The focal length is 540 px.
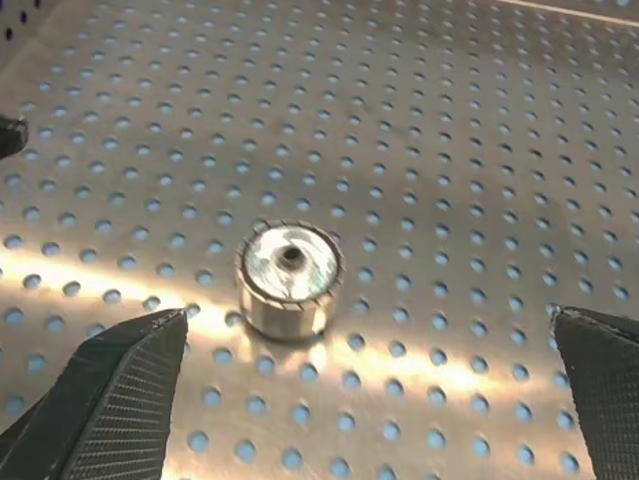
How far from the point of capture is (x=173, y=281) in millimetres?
227

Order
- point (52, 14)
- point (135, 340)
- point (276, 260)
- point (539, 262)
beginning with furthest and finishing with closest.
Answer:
point (52, 14), point (539, 262), point (276, 260), point (135, 340)

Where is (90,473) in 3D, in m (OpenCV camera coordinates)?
(-0.027, 0.027, 0.062)

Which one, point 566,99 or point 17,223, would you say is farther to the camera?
point 566,99

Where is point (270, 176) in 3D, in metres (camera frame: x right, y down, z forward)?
(-0.025, -0.031, 0.273)

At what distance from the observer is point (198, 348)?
0.209 meters

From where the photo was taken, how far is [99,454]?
6.4 cm

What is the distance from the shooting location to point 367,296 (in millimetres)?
234

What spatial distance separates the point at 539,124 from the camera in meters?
0.328

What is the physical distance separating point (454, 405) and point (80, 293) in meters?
0.155

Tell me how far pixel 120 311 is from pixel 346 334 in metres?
0.092

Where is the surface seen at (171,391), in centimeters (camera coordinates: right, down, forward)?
(-2.6, 2.7, 9.5)

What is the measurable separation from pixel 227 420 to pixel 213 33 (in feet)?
0.813

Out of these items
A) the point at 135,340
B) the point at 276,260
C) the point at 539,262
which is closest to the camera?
the point at 135,340

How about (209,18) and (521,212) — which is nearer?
(521,212)

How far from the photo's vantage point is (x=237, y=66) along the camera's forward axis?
1.069 feet

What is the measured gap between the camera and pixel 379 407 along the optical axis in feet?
0.668

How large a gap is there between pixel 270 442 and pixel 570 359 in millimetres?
121

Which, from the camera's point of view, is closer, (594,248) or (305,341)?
(305,341)

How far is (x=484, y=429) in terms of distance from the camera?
20.4 centimetres

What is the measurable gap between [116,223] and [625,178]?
27.2cm

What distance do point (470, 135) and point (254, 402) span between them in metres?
0.199

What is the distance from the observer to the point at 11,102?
0.280 m
